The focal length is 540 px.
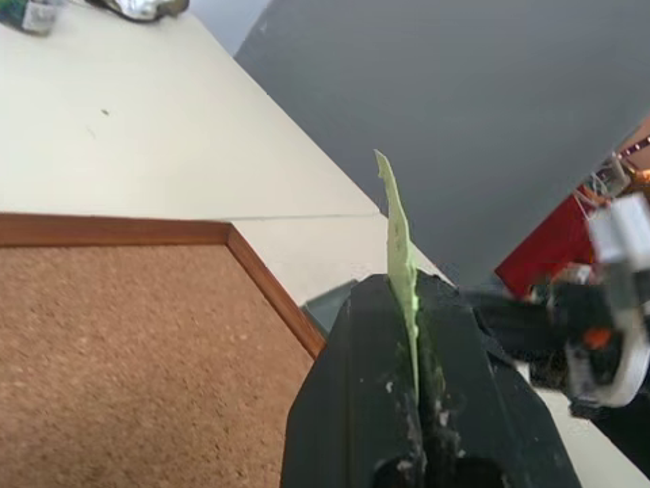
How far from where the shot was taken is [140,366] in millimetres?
203

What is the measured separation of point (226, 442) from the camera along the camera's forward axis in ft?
0.658

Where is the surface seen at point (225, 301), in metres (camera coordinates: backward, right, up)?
(-0.269, -0.050, -0.029)

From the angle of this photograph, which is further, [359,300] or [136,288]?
[136,288]

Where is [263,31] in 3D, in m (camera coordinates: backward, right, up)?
(-0.771, -0.089, 0.308)

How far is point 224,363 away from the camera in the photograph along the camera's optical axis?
0.764 ft

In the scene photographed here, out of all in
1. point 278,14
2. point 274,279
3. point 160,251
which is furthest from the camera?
point 278,14

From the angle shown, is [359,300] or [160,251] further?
[160,251]

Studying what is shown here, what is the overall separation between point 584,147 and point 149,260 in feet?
2.778

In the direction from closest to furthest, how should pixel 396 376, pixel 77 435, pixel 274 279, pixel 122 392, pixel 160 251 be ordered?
pixel 396 376, pixel 77 435, pixel 122 392, pixel 160 251, pixel 274 279

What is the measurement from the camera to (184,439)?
0.625 ft

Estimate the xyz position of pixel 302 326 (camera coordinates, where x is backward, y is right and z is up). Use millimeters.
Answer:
(-292, -12, -46)

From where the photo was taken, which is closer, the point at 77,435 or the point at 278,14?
the point at 77,435

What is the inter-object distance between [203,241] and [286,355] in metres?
0.081

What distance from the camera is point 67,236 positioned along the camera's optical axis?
23.2 centimetres

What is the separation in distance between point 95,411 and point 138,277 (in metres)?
0.077

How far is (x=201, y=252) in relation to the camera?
0.292m

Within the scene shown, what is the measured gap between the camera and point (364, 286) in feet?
0.280

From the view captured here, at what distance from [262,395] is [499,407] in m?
0.186

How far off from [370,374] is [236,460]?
0.502 feet

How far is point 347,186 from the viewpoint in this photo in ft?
2.065

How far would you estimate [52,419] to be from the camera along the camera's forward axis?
0.544 ft

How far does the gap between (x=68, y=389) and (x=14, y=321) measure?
0.031 metres
